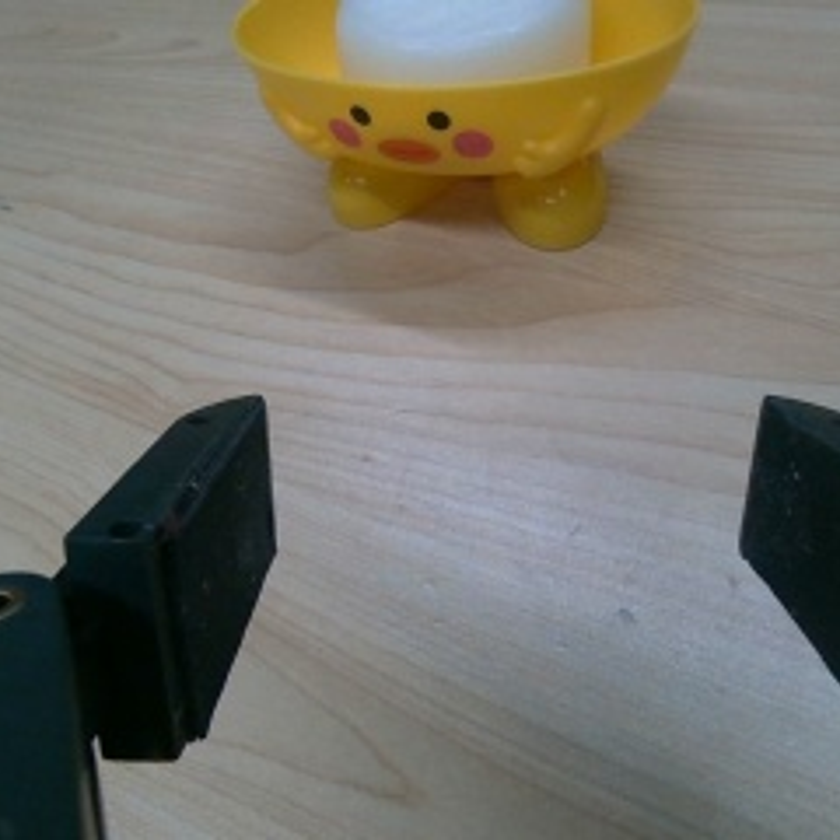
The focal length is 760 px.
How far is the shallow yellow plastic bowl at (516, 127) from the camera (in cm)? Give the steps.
True size ~ 10.3 cm
Edge pixels: (260, 89), (663, 89)
Apparent size = 663 - 260 = 403 px
Depth = focal length * true size / apparent size = 760 * 10.3 / 403 = 19.4 cm
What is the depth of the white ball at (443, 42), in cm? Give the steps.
True size ~ 6.2 cm
Edge pixels: (341, 42), (589, 42)
Apparent size = 589 - 341 = 248 px
Depth = focal length * true size / apparent size = 760 * 6.2 / 248 = 19.0 cm
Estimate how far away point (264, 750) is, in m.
0.15
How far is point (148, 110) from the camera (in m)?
0.31
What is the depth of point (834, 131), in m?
0.23
